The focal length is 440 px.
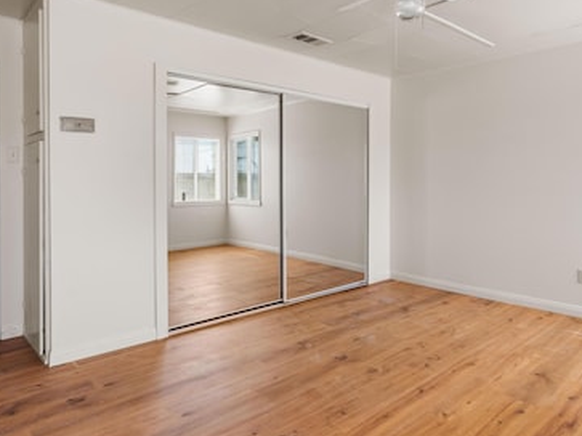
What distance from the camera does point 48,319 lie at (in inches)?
123

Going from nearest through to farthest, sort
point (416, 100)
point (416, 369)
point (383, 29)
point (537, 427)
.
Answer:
point (537, 427) < point (416, 369) < point (383, 29) < point (416, 100)

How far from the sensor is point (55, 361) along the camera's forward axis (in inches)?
123

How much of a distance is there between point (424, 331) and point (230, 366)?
5.53ft

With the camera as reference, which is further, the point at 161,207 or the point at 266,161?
the point at 266,161

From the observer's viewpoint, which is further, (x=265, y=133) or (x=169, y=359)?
(x=265, y=133)

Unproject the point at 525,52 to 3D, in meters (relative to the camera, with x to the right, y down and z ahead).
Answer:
(2.34, -1.66, 4.20)

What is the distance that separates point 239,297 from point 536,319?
2889 mm

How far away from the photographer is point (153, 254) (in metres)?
3.55

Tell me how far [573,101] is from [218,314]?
387 cm

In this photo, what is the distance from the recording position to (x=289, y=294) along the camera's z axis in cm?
492

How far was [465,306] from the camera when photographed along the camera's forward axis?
4.48 meters

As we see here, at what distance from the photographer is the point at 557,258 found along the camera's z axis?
426 cm

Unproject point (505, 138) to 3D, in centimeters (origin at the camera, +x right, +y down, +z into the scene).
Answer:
(225, -84, 450)

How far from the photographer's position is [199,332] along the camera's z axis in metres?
3.79

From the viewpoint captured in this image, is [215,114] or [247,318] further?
[215,114]

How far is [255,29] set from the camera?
3648 mm

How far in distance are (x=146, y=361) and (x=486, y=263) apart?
353 cm

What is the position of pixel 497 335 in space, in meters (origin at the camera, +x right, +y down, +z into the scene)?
(1.70, 0.95, 3.69)

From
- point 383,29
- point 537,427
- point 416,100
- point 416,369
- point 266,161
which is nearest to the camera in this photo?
point 537,427

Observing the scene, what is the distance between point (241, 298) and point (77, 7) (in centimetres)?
308

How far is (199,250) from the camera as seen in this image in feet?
25.4

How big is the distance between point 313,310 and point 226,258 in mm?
2814
